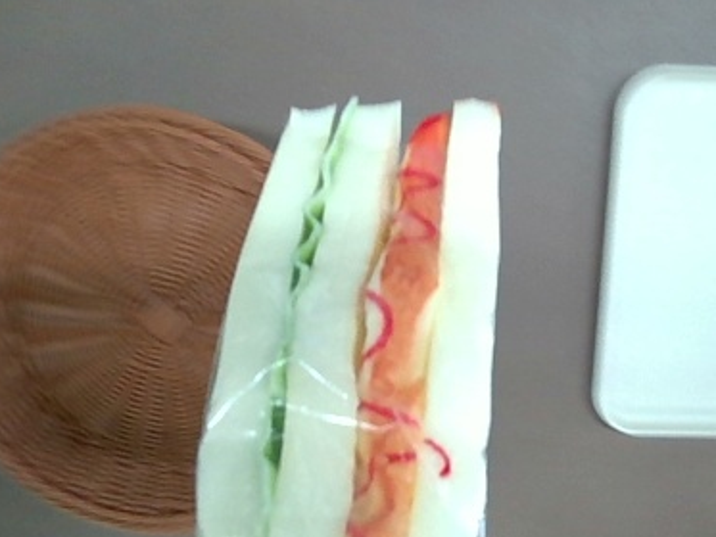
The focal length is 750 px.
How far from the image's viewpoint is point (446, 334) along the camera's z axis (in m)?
0.140

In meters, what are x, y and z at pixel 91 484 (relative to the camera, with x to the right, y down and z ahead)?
(-0.194, 0.159, 0.555)

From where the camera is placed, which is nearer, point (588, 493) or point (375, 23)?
point (375, 23)

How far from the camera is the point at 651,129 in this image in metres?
0.508

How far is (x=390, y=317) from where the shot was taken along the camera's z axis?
0.138 m

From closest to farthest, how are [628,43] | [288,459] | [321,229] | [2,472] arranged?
[288,459] → [321,229] → [628,43] → [2,472]

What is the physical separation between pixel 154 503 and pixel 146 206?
0.215 meters

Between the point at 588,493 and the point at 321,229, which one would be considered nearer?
the point at 321,229

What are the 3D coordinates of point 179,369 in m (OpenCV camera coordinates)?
(-0.130, 0.075, 0.559)

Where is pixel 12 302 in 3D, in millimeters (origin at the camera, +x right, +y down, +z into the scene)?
(-244, 25, 552)

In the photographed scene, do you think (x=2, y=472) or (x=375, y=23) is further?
(x=2, y=472)

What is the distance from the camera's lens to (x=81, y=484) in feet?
1.816

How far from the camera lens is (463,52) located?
0.512 metres

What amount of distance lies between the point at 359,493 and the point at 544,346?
43.9 centimetres

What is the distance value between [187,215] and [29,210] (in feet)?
0.339

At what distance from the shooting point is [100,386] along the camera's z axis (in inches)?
22.34

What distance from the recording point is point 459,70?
0.514 meters

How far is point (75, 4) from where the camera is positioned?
1.735ft

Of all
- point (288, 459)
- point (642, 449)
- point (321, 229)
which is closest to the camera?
point (288, 459)

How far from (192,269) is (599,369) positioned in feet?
1.003

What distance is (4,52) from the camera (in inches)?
21.18

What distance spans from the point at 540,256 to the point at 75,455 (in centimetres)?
37.1

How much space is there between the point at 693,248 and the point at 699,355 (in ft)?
0.266
